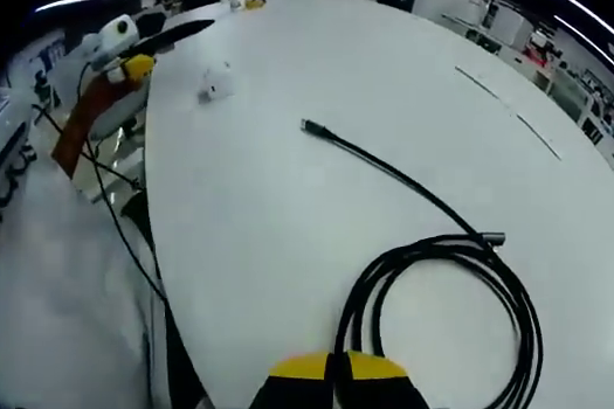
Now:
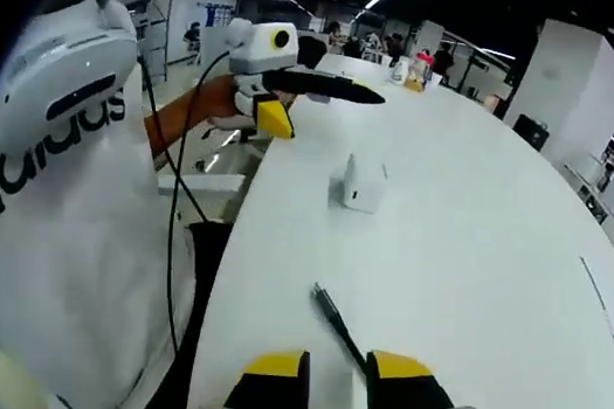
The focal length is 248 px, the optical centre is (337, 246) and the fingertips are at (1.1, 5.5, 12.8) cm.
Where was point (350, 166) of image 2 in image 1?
[205, 77]
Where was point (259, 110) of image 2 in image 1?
[128, 67]
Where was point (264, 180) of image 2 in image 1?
[153, 129]
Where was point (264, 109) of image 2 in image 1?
[132, 63]
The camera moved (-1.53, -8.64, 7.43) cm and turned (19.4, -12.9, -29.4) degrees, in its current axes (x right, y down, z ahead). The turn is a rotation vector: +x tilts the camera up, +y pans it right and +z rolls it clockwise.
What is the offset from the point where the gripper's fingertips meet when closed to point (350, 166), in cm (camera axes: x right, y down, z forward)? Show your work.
Match in image 1: (205, 77)
Lens distortion: too large to triangulate
Estimated depth ≈ 22.3 cm
Right of the camera ≈ 1.2 cm
Down from the camera ≈ -7.5 cm
From the fingertips = (right, down, depth) − fingertips = (1.2, -7.5, 22.3) − (1.1, 5.5, 12.8) = (0.1, -13.0, 9.5) cm
Is that point where the fingertips would close? no
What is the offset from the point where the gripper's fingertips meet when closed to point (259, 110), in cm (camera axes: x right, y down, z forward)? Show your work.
Match in image 1: (128, 67)
Lens distortion: too large to triangulate
Estimated depth ≈ 19.1 cm
Right of the camera ≈ -7.1 cm
Down from the camera ≈ -12.3 cm
From the fingertips = (right, down, depth) − fingertips = (-7.1, -12.3, 19.1) − (1.1, 5.5, 12.8) = (-8.2, -17.8, 6.3) cm
Is that point where the fingertips would close? no
